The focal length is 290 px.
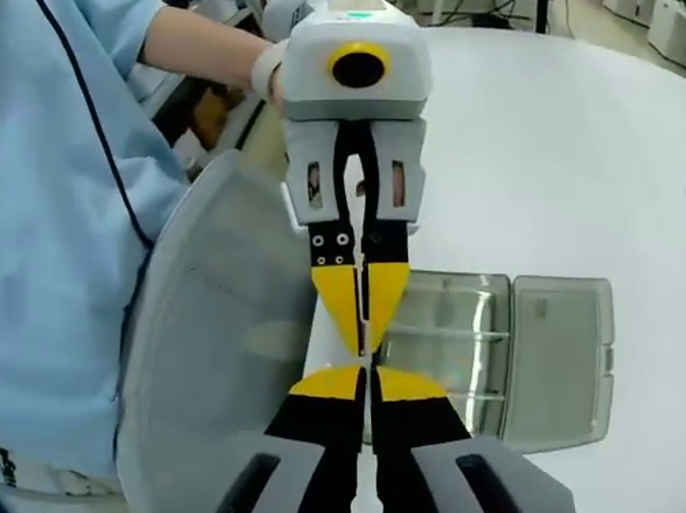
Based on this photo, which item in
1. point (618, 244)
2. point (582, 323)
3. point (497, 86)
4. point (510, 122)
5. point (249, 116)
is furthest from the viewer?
point (249, 116)

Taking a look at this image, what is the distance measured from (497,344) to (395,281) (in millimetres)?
169

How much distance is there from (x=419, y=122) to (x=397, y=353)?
0.211m

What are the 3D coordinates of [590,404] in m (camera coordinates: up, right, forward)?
(-0.144, 0.222, 0.167)

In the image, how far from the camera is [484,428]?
0.695ft

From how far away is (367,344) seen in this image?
139 millimetres

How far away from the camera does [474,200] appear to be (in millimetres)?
310

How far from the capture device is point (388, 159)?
14.6 cm

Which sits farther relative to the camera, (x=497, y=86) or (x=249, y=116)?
(x=249, y=116)

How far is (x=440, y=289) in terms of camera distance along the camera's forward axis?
28.3 cm

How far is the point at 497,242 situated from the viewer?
0.924 feet

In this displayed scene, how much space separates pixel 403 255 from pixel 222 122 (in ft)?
6.186

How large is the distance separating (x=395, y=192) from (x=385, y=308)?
0.059 meters

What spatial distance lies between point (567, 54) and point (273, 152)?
150.9 centimetres

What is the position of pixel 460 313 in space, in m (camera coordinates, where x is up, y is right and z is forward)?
(-0.058, 0.115, 0.266)

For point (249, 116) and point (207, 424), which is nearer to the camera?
point (207, 424)

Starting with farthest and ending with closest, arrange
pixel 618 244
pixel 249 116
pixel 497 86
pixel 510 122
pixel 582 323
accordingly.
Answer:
pixel 249 116 → pixel 497 86 → pixel 510 122 → pixel 618 244 → pixel 582 323

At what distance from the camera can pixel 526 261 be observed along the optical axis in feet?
0.864

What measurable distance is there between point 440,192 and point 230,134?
1.675 meters

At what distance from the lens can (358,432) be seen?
66 millimetres

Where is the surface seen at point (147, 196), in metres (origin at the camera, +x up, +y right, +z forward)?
(0.051, -0.181, 0.218)

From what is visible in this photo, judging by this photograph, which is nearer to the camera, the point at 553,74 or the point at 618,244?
the point at 618,244

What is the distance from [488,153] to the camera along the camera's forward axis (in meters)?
0.327
